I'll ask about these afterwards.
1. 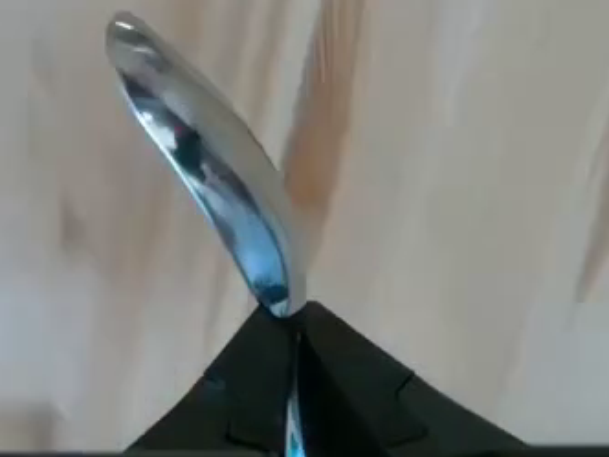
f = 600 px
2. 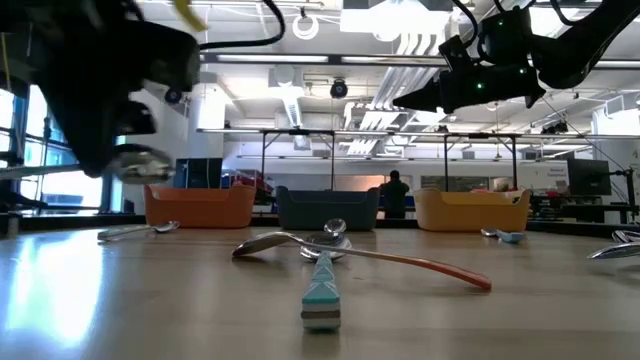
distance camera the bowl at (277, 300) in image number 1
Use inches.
4.0
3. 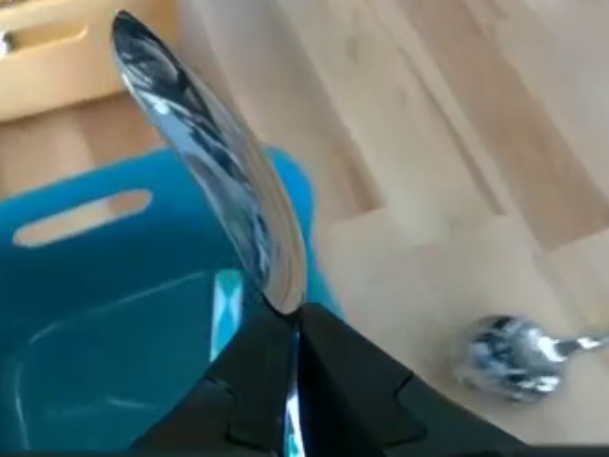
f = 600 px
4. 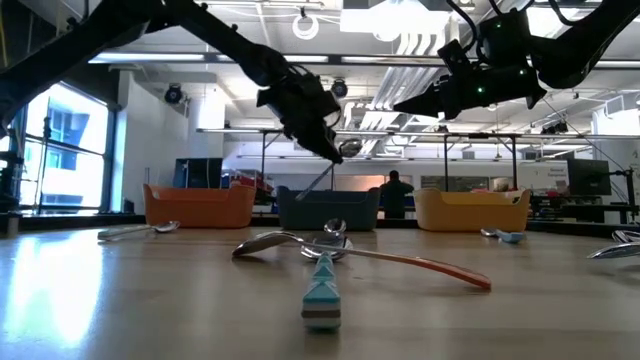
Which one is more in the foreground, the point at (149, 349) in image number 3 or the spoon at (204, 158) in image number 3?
spoon at (204, 158) in image number 3
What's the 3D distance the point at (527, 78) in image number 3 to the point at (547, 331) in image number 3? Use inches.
4.7
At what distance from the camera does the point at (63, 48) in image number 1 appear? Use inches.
5.3
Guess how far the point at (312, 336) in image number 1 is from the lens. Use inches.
3.5
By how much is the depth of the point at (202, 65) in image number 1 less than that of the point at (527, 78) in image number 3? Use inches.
5.5
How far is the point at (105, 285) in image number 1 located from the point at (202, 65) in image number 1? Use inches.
2.4
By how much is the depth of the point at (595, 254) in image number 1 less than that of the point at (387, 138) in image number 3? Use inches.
3.0
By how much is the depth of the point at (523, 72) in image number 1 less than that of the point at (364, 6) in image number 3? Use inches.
5.0
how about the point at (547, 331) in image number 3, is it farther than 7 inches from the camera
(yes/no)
Yes.
